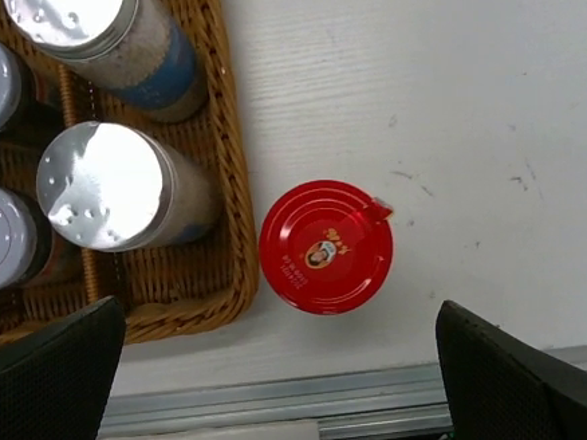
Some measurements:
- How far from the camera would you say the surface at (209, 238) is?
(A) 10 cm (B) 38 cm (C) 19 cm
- (B)
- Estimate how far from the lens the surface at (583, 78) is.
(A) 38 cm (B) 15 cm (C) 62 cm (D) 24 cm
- (A)
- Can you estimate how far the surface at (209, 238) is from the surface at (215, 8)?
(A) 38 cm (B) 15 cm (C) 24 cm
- (B)
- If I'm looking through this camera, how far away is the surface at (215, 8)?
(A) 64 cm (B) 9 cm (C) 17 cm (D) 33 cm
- (D)
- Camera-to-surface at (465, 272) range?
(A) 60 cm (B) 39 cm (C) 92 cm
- (B)
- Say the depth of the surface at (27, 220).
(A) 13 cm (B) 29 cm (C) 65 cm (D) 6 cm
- (B)
